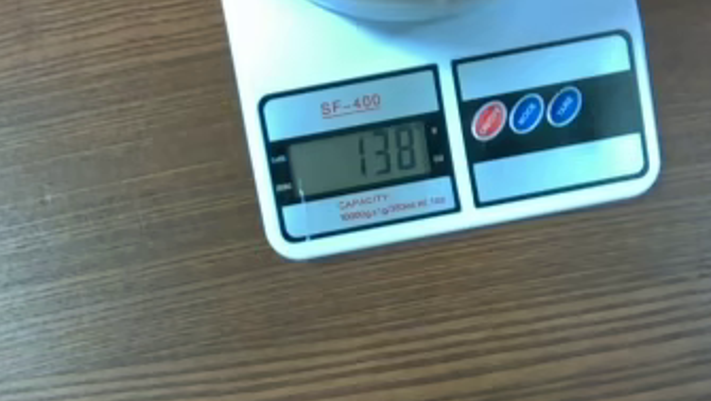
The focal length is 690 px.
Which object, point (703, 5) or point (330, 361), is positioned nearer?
point (330, 361)

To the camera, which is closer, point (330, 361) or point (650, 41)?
point (330, 361)

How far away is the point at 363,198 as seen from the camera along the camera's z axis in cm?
26.1

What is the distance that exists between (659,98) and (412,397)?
15.6 cm

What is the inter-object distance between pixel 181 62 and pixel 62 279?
0.099 metres

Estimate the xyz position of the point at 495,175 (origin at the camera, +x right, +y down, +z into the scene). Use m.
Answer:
(0.052, -0.009, 0.267)

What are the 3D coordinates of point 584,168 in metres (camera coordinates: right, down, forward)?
(0.085, -0.011, 0.270)

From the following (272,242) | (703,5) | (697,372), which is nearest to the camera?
(272,242)

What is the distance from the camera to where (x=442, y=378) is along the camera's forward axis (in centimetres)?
27.1

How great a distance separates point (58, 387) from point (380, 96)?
6.65 inches

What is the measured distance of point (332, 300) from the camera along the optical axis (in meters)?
0.272

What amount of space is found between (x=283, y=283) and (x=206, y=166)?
0.183 feet

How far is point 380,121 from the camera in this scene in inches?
10.35

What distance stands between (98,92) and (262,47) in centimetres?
7.1

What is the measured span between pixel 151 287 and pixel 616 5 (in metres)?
0.207

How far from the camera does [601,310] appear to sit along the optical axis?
280mm

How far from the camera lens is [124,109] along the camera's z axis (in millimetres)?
276

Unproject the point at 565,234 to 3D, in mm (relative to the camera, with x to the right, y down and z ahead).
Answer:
(83, 14, 283)

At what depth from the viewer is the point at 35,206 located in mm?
267

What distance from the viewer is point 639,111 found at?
272 mm

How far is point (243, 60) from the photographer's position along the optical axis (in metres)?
0.261

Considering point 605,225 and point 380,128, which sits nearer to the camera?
point 380,128

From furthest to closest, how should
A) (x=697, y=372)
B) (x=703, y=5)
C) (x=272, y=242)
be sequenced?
(x=703, y=5)
(x=697, y=372)
(x=272, y=242)
